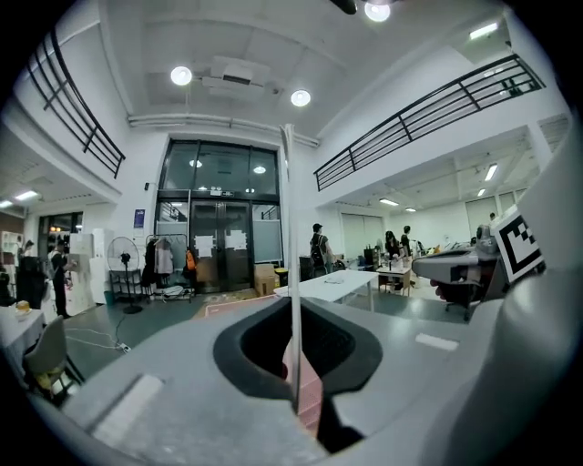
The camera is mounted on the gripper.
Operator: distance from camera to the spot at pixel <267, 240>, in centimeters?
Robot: 395.4 centimeters.
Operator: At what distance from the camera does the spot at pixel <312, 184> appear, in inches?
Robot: 178.7 inches.
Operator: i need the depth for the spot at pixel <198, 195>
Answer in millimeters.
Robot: 3132 millimeters.
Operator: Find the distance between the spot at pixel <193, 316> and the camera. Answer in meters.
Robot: 1.837 meters.
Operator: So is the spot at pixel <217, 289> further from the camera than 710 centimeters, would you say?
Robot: No.
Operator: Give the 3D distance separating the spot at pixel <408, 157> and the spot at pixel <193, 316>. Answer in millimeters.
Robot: 4727 millimeters.
